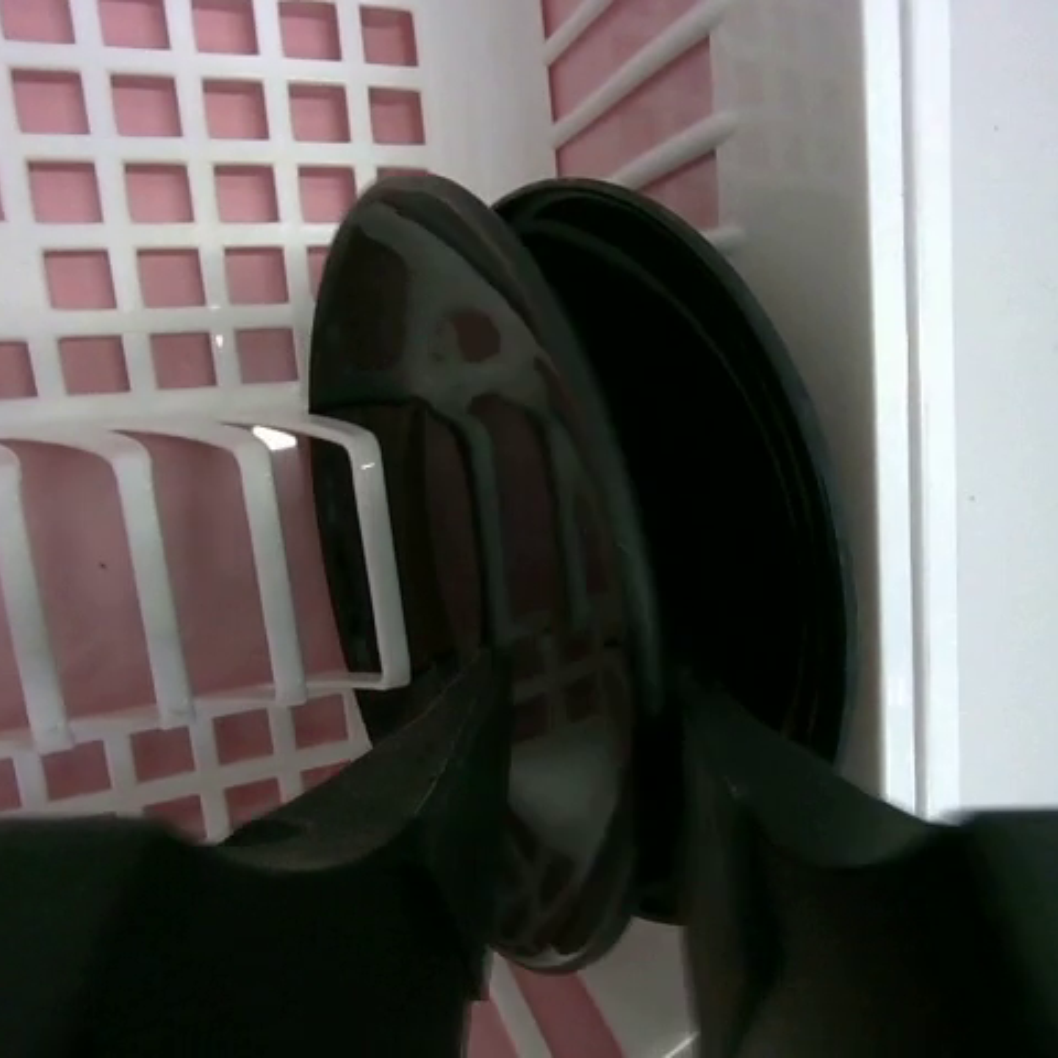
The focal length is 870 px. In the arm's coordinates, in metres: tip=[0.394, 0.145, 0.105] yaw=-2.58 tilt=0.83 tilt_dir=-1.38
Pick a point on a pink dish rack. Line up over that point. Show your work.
Pink dish rack: at (124, 177)
Where the gripper would land: (586, 665)
Gap right in the image ≈ -0.078 m
Gap up in the image ≈ 0.103 m
Image right, in the arm's axes = (cos(yaw), sin(yaw)) = (cos(-2.58), sin(-2.58)) = (-0.846, -0.533)
Image up, in the arm's axes = (-sin(yaw), cos(yaw)) = (0.533, -0.846)
Move = gap right × image right + gap up × image up = -0.078 × (-0.846, -0.533) + 0.103 × (0.533, -0.846) = (0.121, -0.046) m
New position = tip + move = (0.394, 0.145) + (0.121, -0.046) = (0.515, 0.099) m
Length of the move = √(0.121² + (-0.046)²) = 0.129 m
Lined up already (within 0.02 m)? 0.129 ≥ 0.02, so no
